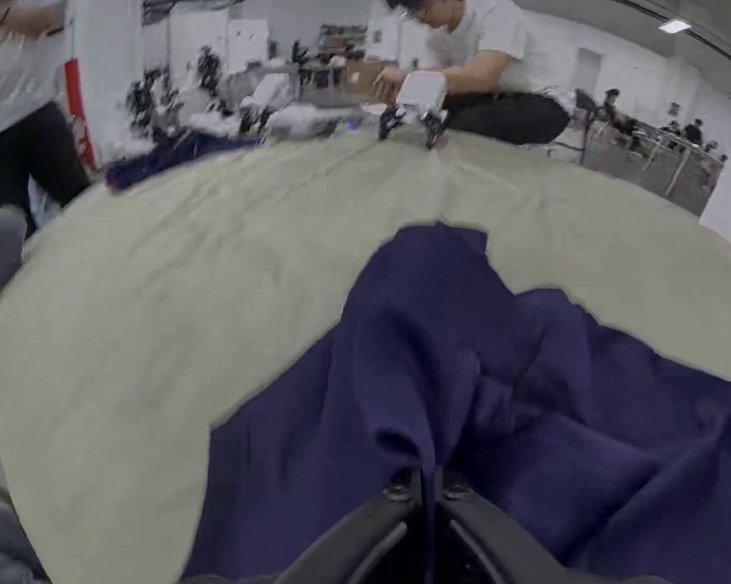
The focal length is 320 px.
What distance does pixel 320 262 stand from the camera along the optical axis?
0.314 meters

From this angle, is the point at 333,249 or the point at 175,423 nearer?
the point at 175,423

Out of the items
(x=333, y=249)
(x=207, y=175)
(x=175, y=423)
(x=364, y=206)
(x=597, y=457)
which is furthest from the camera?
(x=207, y=175)

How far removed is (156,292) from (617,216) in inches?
28.00

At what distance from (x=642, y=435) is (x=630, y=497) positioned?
5.0cm

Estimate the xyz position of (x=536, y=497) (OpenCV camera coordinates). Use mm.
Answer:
(75, 92, 106)

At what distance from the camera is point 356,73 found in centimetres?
617.0

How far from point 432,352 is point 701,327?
0.393 metres

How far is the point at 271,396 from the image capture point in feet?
0.627

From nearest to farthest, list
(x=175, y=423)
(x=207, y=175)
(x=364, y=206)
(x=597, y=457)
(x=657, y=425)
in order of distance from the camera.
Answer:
(x=597, y=457)
(x=657, y=425)
(x=175, y=423)
(x=364, y=206)
(x=207, y=175)

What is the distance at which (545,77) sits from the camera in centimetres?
79.0

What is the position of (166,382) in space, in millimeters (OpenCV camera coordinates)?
(-159, 63, 214)

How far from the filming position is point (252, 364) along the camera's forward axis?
0.224 metres

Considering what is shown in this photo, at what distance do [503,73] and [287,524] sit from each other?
3.752 ft

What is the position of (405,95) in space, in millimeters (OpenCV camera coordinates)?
(74, -473, 669)

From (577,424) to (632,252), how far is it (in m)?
0.385

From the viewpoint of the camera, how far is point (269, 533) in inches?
4.60

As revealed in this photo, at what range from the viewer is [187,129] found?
0.693 m

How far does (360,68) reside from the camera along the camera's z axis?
6.108 metres

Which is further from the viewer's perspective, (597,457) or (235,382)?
(235,382)

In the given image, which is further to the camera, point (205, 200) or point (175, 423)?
point (205, 200)

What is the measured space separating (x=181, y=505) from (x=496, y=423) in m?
0.190

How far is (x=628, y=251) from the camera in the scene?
352 mm
